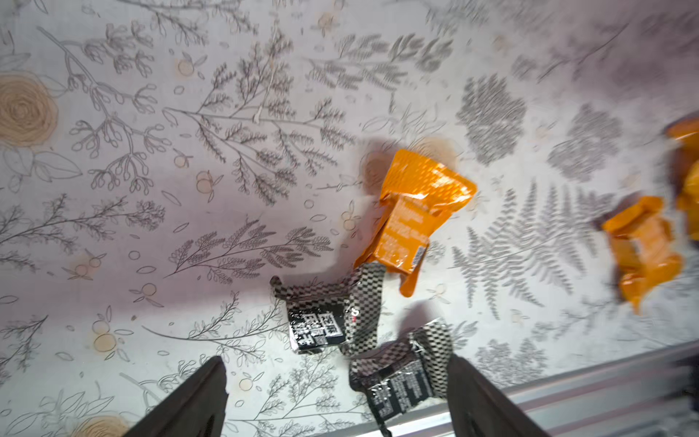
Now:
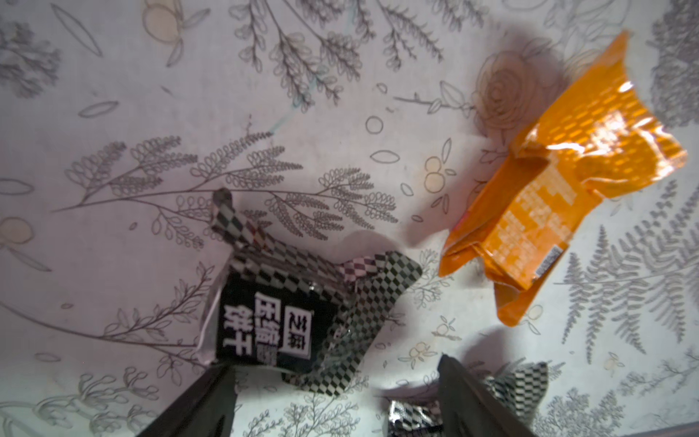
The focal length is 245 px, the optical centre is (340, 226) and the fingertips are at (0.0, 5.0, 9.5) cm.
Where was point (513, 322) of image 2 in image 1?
[411, 296]
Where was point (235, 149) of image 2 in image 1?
[242, 231]
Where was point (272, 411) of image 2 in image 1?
[282, 375]
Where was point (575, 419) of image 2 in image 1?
[503, 364]
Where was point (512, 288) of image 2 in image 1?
[403, 275]
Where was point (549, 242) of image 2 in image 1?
[415, 245]
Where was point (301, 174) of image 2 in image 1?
[276, 236]
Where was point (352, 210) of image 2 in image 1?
[306, 248]
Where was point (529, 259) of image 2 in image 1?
[405, 257]
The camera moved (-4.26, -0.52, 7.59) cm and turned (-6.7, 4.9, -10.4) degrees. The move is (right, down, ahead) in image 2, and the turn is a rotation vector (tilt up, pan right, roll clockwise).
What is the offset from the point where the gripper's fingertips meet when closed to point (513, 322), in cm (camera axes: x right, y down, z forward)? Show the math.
Match in image 1: (411, 296)
Lens distortion: small
Corrected for the turn = (411, 296) rotated by (6.7, -4.9, 10.4) degrees = (377, 274)
Disparity in x = 377 − 513 = -136 px
Pixels from centre = 377 − 340 = 37 px
Depth = (focal length × move right − pixels from centre × move ahead) ÷ disparity = (245 × (-4.26) − 37 × 7.59) ÷ (-136) = (-1043.7 − 280.83) ÷ (-136) = -1324.53 ÷ (-136) = 9.7 cm
Right of the camera ≈ 6.9 cm
Down from the camera ≈ 3.6 cm
Offset = (right, down, depth) − fingertips = (6.9, 3.6, 9.7) − (0.0, 5.0, 9.5) = (6.9, -1.4, 0.2) cm
Between the fingers? no
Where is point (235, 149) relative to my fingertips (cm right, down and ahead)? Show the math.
Match in image 1: (242, 231)
Lens distortion: small, but non-square pixels can throw off triangulation
Depth by eye ≈ 7.9 cm
Right of the camera ≈ -3.4 cm
Down from the camera ≈ -2.3 cm
Offset = (right, down, depth) − fingertips = (-3.4, -2.3, 7.9) − (0.0, 5.0, 9.5) = (-3.4, -7.3, -1.6) cm
Between the fingers? no
